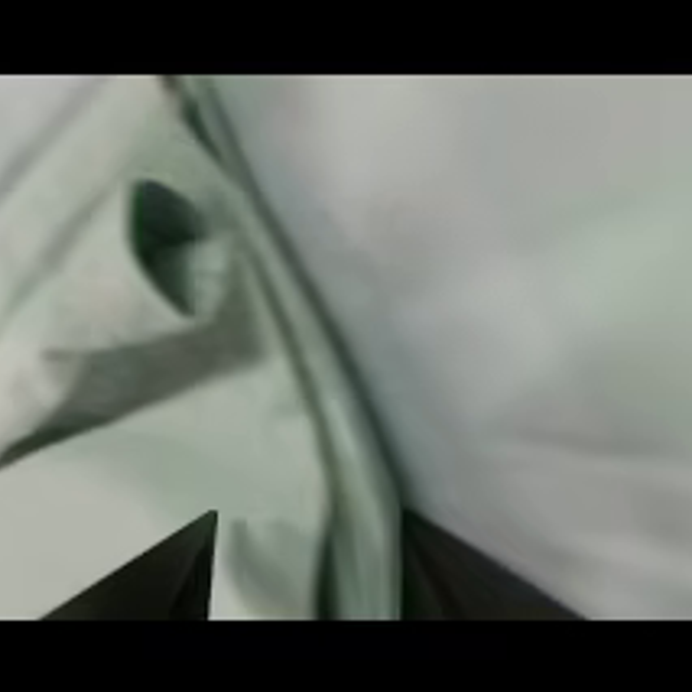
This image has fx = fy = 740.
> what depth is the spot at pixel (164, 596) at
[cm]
13.8
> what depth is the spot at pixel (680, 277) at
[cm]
11.7
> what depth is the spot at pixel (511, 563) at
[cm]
15.6
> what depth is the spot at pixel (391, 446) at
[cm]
16.9
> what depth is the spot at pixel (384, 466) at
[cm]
17.3
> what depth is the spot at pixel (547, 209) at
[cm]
12.5
